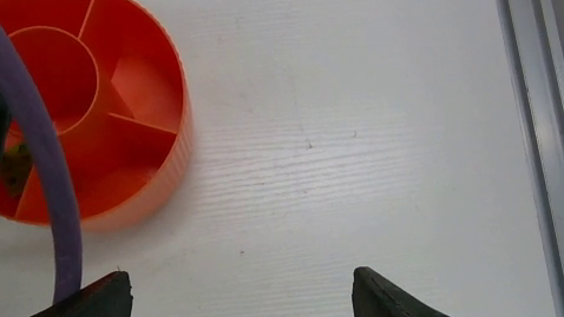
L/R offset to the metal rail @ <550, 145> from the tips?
Close to 256 mm to the right.
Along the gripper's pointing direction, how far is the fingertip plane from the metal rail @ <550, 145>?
About 218 mm, forward only.
